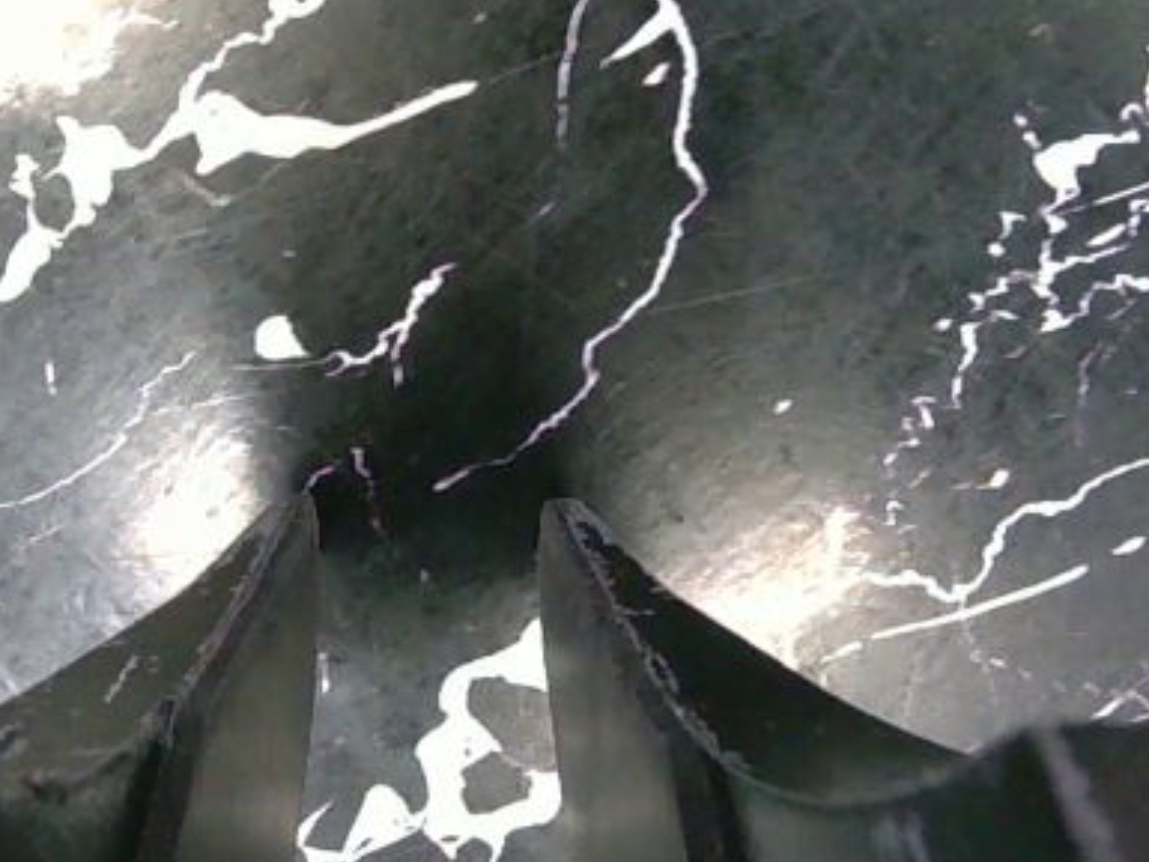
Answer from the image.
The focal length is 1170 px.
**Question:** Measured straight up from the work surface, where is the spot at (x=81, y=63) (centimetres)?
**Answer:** It's 0.0 cm up.

